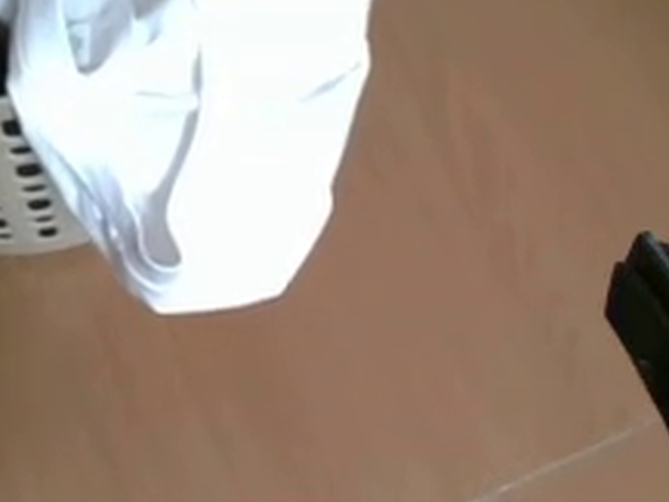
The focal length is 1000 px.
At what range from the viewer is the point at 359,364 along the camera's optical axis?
0.785 meters

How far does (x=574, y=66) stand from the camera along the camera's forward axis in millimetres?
905

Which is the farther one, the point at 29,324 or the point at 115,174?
the point at 29,324

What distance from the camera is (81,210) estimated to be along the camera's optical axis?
49.2 cm

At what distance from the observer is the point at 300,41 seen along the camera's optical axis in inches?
18.71

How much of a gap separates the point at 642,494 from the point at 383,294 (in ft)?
0.810

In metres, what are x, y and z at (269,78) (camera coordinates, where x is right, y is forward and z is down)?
(-0.032, 0.476, -0.080)

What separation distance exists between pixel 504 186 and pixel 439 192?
0.055 meters

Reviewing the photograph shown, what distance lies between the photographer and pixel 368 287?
806 millimetres

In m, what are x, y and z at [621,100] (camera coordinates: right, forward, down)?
(0.236, 0.903, -0.126)

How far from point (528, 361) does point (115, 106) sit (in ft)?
1.494

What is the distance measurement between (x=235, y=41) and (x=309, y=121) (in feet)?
0.172

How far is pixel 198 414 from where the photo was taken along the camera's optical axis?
0.748 m

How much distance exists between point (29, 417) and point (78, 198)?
29.7 cm

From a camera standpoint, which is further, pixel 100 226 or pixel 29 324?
pixel 29 324

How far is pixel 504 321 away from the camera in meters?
0.818

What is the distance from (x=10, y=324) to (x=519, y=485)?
40.5 centimetres

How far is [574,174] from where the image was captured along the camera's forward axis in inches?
34.33

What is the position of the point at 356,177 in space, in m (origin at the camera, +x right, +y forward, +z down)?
(0.014, 0.834, -0.060)

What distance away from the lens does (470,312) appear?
81.6 centimetres
